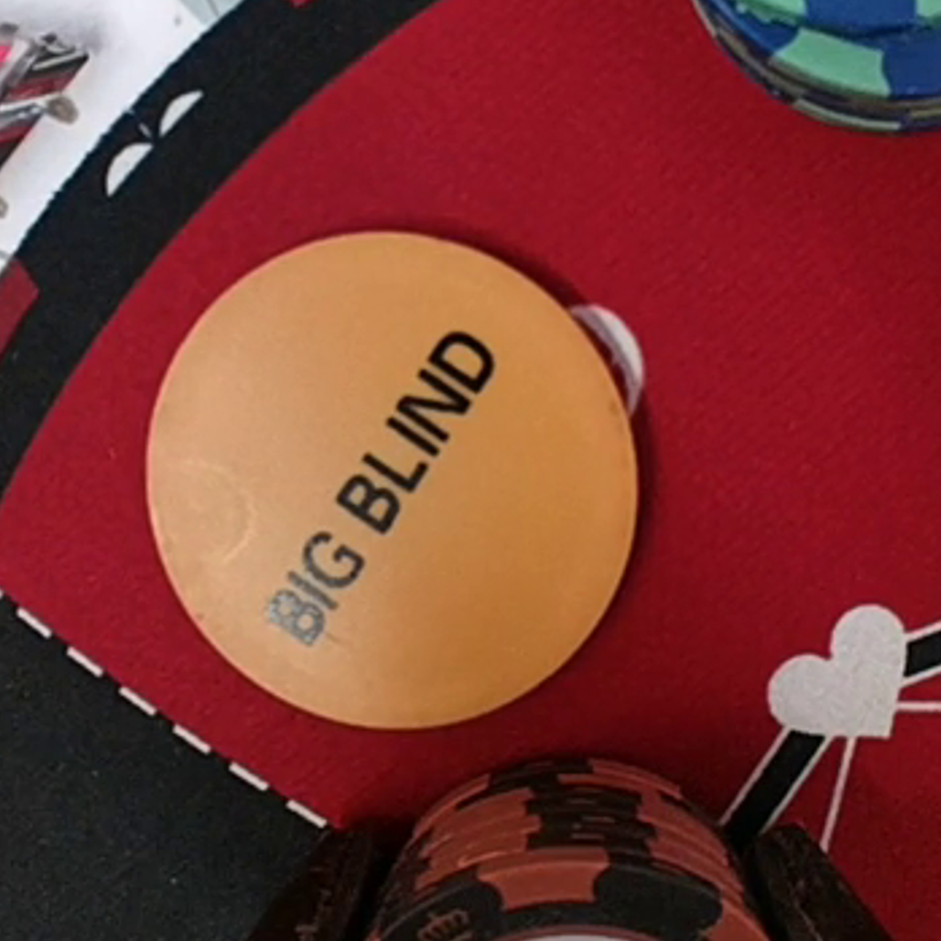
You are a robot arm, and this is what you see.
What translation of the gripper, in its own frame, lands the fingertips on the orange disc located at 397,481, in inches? 0.6 left / 1.7 up / 0.5 forward
